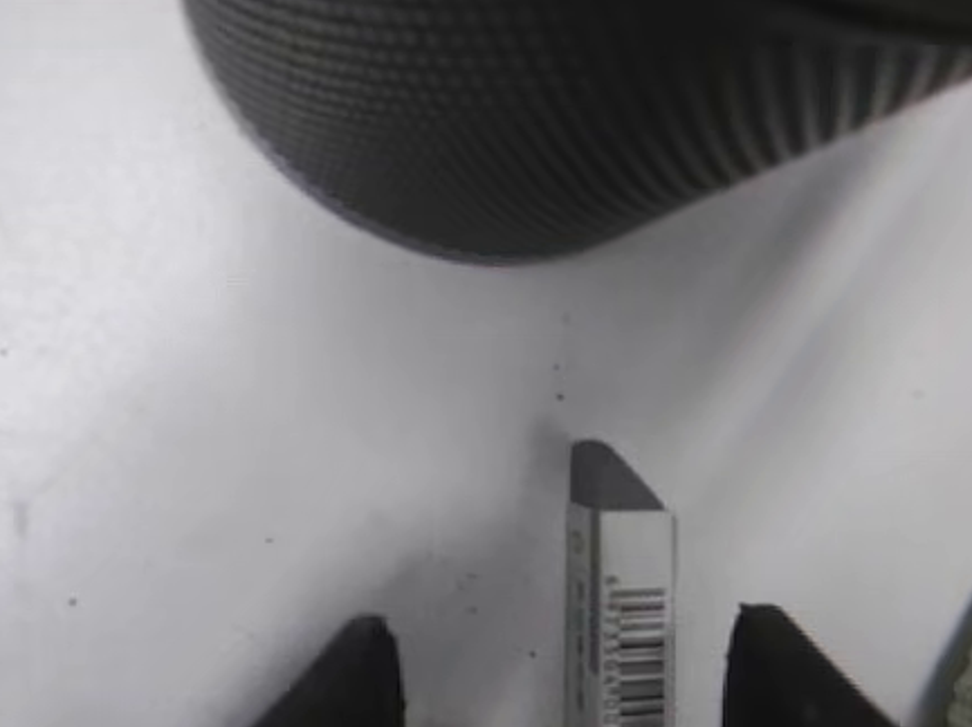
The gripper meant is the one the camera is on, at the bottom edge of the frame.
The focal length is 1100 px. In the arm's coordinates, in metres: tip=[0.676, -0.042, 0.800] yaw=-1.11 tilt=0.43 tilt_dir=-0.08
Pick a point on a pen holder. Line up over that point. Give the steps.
Pen holder: at (530, 86)
Spot straight below the gripper: (515, 644)
Error right in the image ≈ -0.014 m
Error up in the image ≈ 0.054 m
Image right, in the arm's axes = (cos(yaw), sin(yaw)) = (cos(-1.11), sin(-1.11)) = (0.445, -0.896)
Image up, in the arm's axes = (-sin(yaw), cos(yaw)) = (0.896, 0.445)
Move = error right × image right + error up × image up = -0.014 × (0.445, -0.896) + 0.054 × (0.896, 0.445) = (0.042, 0.037) m
Goal = tip + move = (0.676, -0.042) + (0.042, 0.037) = (0.718, -0.005) m
Distance to move = √(0.042² + 0.037²) = 0.056 m
Lined up to begin with (within 0.02 m)? 0.056 ≥ 0.02, so no
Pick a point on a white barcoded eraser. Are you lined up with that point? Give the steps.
White barcoded eraser: at (622, 669)
Spot straight below the gripper: (515, 644)
Error right in the image ≈ 0.013 m
Error up in the image ≈ -0.002 m
Image right, in the arm's axes = (cos(yaw), sin(yaw)) = (cos(-1.11), sin(-1.11)) = (0.445, -0.896)
Image up, in the arm's axes = (-sin(yaw), cos(yaw)) = (0.896, 0.445)
Move = error right × image right + error up × image up = 0.013 × (0.445, -0.896) + (-0.002) × (0.896, 0.445) = (0.004, -0.013) m
Goal = tip + move = (0.676, -0.042) + (0.004, -0.013) = (0.680, -0.055) m
Distance to move = √(0.004² + (-0.013)²) = 0.014 m
Lined up (within 0.02 m)? 0.014 < 0.02, so yes
